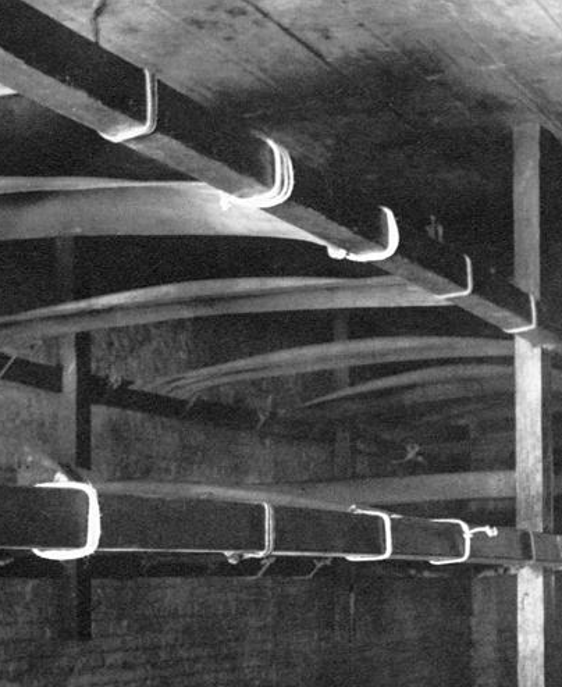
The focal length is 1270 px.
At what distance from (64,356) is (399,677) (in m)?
4.25

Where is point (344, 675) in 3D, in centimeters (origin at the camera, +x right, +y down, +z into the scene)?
(36, 187, 710)

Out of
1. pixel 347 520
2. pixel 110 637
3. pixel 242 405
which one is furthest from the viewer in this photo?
pixel 242 405

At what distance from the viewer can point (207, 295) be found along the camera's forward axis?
11.1 feet

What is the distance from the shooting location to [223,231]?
2369 millimetres

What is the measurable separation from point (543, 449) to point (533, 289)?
1.62 ft

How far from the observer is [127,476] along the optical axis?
5461mm

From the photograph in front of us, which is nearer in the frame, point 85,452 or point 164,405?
point 85,452

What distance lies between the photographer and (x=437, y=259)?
259 centimetres

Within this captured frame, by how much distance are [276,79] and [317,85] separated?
0.41 feet

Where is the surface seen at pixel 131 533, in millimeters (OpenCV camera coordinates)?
(-271, 344, 2284)

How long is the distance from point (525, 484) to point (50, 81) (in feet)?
8.27

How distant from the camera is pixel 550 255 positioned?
186 inches

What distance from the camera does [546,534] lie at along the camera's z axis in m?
3.59

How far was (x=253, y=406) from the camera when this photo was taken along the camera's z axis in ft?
20.2

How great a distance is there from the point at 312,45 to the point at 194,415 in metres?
2.70

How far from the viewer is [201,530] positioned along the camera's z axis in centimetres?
250

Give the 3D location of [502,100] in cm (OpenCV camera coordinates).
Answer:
(59, -65, 351)

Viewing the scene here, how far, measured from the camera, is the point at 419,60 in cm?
324

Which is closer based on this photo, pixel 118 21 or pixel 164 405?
pixel 118 21

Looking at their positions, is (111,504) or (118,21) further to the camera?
(118,21)

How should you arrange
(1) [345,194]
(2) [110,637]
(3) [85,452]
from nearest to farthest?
(1) [345,194], (3) [85,452], (2) [110,637]

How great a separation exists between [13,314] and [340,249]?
1744 millimetres
